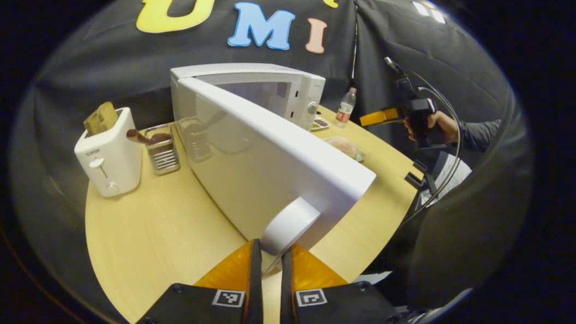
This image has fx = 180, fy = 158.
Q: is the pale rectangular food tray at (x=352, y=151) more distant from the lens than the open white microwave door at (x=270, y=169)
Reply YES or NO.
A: YES
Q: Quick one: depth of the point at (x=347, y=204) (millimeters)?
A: about 105 mm
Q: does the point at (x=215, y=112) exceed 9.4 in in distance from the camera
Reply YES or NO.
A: NO
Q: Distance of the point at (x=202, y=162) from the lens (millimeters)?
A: about 282 mm
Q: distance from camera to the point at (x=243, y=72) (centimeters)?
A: about 34.1 cm
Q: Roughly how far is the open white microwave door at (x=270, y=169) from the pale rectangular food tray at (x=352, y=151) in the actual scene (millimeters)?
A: about 524 mm
